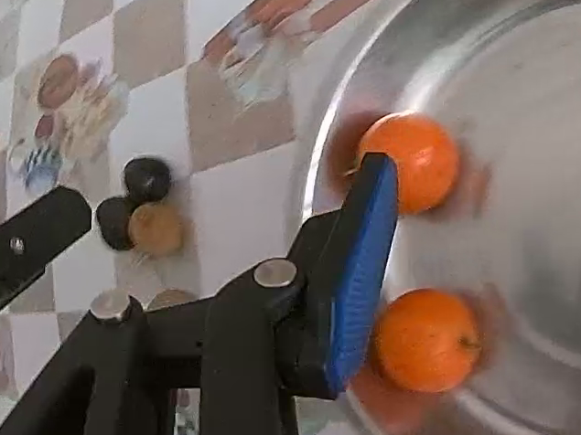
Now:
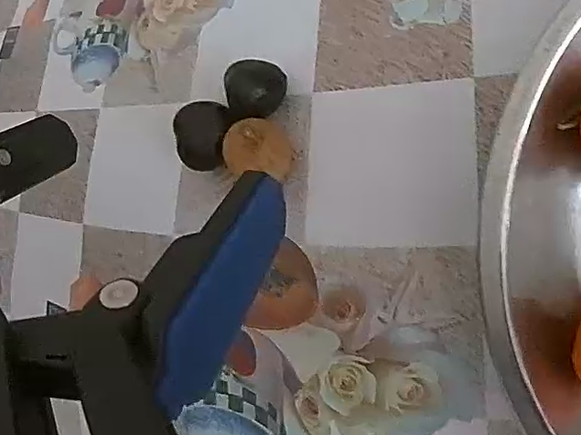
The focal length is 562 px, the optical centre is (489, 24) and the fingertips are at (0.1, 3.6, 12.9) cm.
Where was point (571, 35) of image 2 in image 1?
[339, 95]
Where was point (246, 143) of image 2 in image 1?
[142, 225]
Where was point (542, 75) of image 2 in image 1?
[319, 133]
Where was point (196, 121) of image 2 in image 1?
[112, 212]
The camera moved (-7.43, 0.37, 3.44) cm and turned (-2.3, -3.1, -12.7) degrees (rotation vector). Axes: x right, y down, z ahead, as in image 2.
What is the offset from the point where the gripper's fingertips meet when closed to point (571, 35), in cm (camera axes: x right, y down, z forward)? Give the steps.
Match in image 1: (339, 95)
Lens distortion: small
Without the rotation = (339, 95) rotated by (2.3, 3.1, 12.7) degrees = (362, 41)
Shift in x = 362 − 571 = -209 px
Pixels from centre = 362 − 489 = -127 px
Depth = (focal length × move right − pixels from centre × move ahead) / shift = (562 × (-7.43) − (-127) × 3.44) / (-209) = (-4175.66 − (-436.88)) / (-209) = -3738.78 / (-209) = 17.9 cm
Right of the camera = (x − centre x) × depth / focal length = (571 − 489) × 17.9 / 562 = 2.6 cm
Down from the camera = (y − centre y) × depth / focal length = (35 − 24) × 17.9 / 562 = 0.4 cm
From the fingertips = (right, down, depth) − fingertips = (2.6, 0.4, 17.9) − (0.1, 3.6, 12.9) = (2.5, -3.2, 5.0) cm
Between the fingers? no
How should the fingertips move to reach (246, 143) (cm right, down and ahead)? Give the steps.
Match in image 1: (142, 225)
Lens distortion: too large to triangulate
Depth ≈ 18.7 cm
Right of the camera ≈ -8.8 cm
Down from the camera ≈ 4.3 cm
From the fingertips = (right, down, depth) − fingertips = (-8.8, 4.3, 18.7) − (0.1, 3.6, 12.9) = (-8.9, 0.7, 5.8) cm
Between the fingers? no
